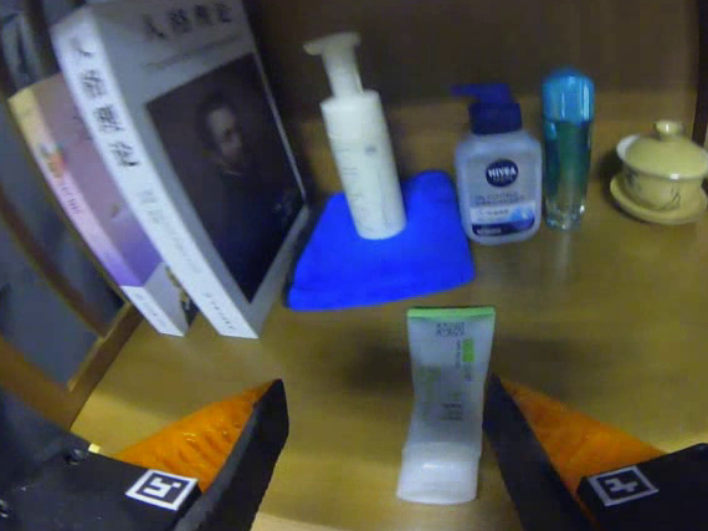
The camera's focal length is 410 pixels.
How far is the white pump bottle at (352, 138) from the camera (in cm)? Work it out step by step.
True span ≈ 4.5 cm
Edge pixels: (328, 145), (388, 129)
Span in pixels = √((388 - 328)² + (145 - 129)²) = 62 px
Depth = focal length · true span / span in pixels = 410 · 4.5 / 62 = 29.8 cm
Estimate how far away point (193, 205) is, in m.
0.22
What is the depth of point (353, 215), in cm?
33.2
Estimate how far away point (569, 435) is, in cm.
9.6
